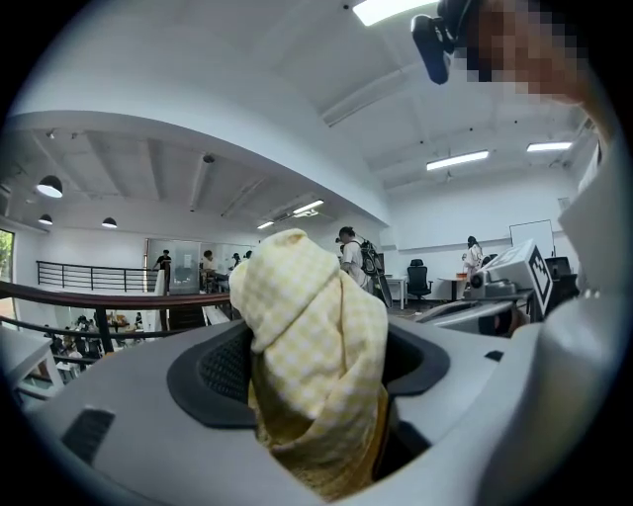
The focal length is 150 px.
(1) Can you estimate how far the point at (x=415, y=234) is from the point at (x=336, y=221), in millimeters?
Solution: About 2407 millimeters
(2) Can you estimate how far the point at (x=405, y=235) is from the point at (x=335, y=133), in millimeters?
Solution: About 2884 millimeters
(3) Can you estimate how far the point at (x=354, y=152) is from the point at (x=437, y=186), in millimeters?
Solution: About 2340 millimeters
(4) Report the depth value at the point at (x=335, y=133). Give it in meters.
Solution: About 2.019 meters
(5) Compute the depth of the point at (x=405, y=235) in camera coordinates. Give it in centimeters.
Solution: About 350.0 centimeters
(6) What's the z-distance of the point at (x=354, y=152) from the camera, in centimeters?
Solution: About 245.0 centimeters
